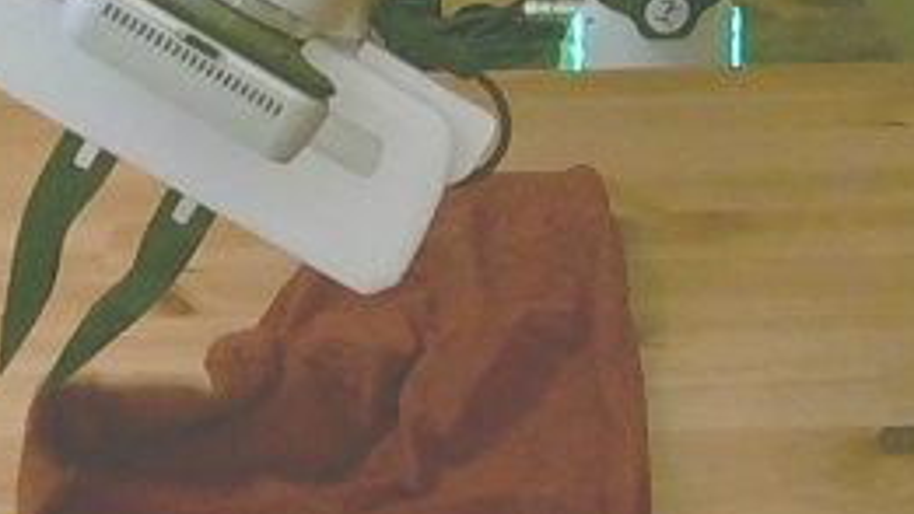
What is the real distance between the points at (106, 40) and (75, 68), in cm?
1.5
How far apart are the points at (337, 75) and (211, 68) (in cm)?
4.4
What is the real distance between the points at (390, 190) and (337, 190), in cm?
1.9
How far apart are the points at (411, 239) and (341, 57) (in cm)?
7.1
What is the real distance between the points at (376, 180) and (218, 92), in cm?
6.3
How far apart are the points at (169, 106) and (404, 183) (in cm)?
8.7
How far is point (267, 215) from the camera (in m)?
0.490
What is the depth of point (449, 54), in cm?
49.0
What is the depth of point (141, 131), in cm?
48.1
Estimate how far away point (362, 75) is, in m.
0.478
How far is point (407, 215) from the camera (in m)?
0.491
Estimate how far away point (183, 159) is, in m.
0.484
